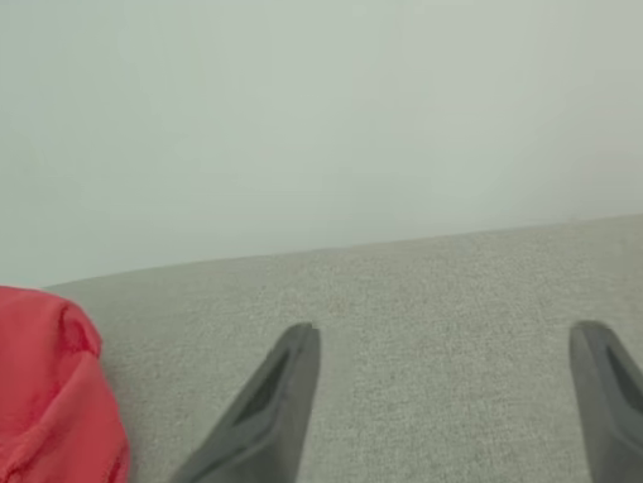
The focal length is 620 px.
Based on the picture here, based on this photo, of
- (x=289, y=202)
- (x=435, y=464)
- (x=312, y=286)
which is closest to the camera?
(x=435, y=464)

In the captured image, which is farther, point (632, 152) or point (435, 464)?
point (632, 152)

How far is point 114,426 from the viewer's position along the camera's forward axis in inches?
9.08

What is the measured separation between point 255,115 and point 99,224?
0.561 feet

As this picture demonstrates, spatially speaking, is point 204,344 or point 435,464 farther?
point 204,344

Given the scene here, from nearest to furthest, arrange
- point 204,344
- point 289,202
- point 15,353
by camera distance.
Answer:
point 15,353 → point 204,344 → point 289,202

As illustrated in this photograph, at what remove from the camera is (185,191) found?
0.562 metres

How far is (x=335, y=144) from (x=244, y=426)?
1.526 feet

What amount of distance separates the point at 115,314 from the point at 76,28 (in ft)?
0.854

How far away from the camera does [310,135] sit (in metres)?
0.536

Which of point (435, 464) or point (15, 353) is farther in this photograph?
point (15, 353)

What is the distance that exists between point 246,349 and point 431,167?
0.295m

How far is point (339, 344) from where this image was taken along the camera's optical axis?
0.937ft

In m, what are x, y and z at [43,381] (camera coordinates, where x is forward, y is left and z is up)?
(0.248, 0.104, -0.054)

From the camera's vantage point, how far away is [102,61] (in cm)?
52.8

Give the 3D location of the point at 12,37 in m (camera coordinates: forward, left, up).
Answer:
(0.528, 0.229, 0.151)

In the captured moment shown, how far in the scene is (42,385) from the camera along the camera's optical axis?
247mm

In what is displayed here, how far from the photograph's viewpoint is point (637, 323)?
0.254 metres

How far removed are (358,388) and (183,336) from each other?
111mm

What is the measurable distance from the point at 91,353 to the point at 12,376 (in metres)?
0.031

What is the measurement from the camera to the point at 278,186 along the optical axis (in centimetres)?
55.5

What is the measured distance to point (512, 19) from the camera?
0.488 metres

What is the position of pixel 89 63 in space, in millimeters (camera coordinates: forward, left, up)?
(530, 175, 134)
